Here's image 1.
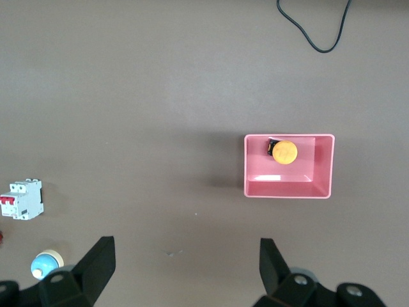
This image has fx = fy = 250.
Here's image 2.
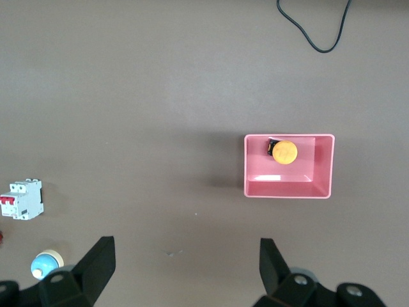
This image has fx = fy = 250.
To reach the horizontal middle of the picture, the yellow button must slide left.
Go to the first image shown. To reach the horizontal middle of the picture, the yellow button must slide left.
